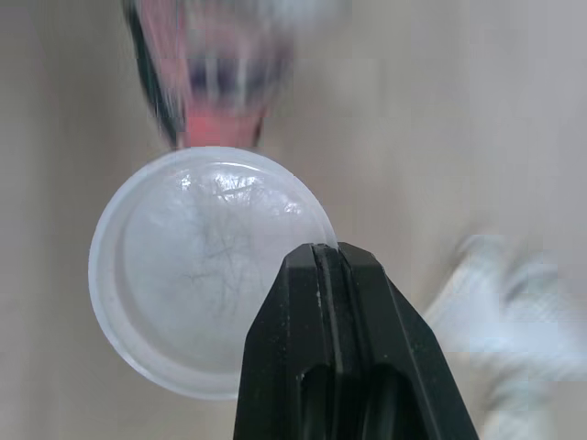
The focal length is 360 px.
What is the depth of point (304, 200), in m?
0.109
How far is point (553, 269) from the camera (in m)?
0.276
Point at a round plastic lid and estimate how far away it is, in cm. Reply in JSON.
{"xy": [194, 236], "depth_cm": 11.1}
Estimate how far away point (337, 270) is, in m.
0.077
